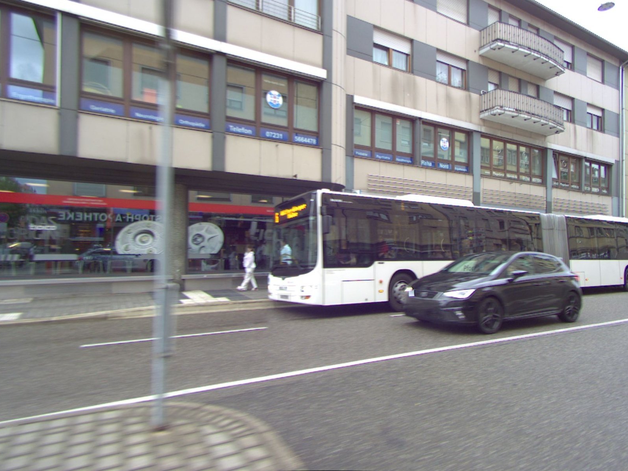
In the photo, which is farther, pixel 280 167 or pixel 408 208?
pixel 280 167

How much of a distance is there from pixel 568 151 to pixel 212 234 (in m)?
21.1

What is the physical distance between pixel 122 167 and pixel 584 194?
82.1 ft

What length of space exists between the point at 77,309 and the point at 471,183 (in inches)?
641

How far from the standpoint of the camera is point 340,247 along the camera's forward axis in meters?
9.26

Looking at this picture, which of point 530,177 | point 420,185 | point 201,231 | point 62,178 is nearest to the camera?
point 62,178

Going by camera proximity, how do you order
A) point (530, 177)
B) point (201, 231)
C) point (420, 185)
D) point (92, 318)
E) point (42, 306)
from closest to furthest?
point (92, 318) → point (42, 306) → point (201, 231) → point (420, 185) → point (530, 177)

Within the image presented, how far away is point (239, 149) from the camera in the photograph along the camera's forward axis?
11594 millimetres

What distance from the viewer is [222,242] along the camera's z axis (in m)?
12.8

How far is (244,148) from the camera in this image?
460 inches

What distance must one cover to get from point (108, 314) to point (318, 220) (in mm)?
5173

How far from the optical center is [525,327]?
23.8 ft

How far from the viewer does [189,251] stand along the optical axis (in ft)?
40.2

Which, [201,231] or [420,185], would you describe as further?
[420,185]

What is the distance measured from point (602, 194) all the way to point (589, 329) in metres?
22.0

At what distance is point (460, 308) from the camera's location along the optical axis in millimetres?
6896

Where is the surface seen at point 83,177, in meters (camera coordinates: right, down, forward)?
(-6.19, -1.49, 10.68)

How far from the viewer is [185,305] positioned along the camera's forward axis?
390 inches

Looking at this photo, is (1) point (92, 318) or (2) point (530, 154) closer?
(1) point (92, 318)

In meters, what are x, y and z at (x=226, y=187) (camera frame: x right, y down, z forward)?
(-2.79, -1.46, 12.51)

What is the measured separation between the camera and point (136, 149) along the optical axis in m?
10.3

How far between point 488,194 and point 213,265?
13.4 meters

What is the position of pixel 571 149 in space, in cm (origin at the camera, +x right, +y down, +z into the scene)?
(1513, -484, 2209)
